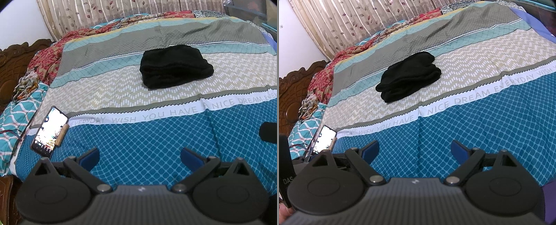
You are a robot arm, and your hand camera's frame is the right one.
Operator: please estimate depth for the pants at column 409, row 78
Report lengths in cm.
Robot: About 41.4 cm.
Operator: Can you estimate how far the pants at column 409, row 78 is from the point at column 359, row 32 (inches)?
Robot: Roughly 49.8 in.
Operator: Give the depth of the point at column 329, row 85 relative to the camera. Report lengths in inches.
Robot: Maybe 34.7 in.
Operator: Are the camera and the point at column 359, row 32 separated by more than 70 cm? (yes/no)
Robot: Yes
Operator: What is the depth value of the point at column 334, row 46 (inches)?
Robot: Estimated at 50.0 in.
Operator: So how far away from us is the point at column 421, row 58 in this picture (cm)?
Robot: Around 47.1 cm.
